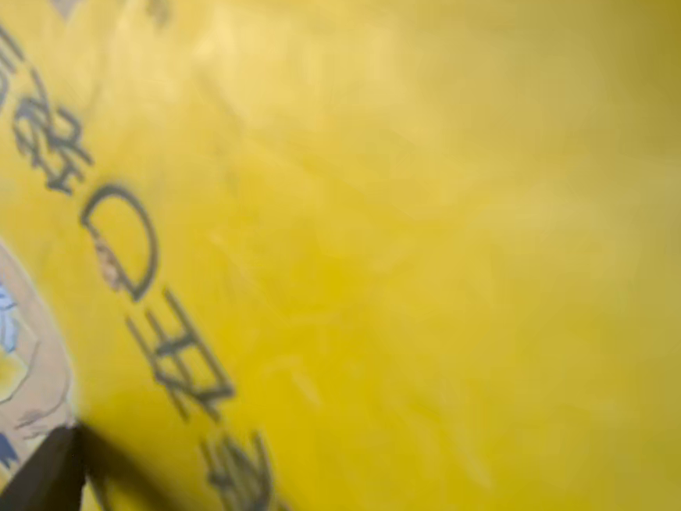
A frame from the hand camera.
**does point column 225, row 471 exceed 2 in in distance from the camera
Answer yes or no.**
Yes

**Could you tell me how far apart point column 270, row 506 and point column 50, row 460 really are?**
1.4 in

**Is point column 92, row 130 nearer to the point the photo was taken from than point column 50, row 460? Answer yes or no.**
Yes

